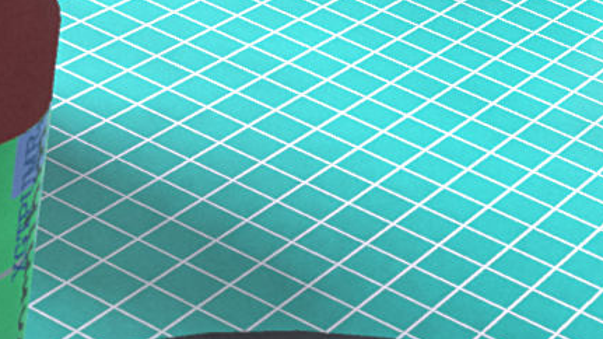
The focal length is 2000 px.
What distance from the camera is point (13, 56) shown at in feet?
0.949

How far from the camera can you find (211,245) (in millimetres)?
430

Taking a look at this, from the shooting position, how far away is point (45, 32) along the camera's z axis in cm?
29.6

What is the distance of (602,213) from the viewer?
47.0cm

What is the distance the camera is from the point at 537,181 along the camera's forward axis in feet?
1.569
